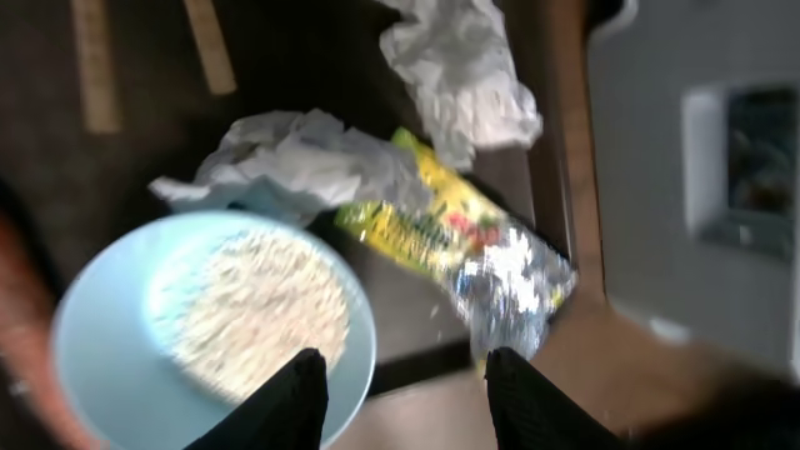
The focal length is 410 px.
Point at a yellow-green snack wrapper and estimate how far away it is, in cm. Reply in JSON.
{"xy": [463, 244], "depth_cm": 20.2}
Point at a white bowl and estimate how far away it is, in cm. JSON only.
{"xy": [100, 363], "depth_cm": 16.4}
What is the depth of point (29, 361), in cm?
17.2
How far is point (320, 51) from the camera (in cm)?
18.5
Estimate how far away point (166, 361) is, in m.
0.194
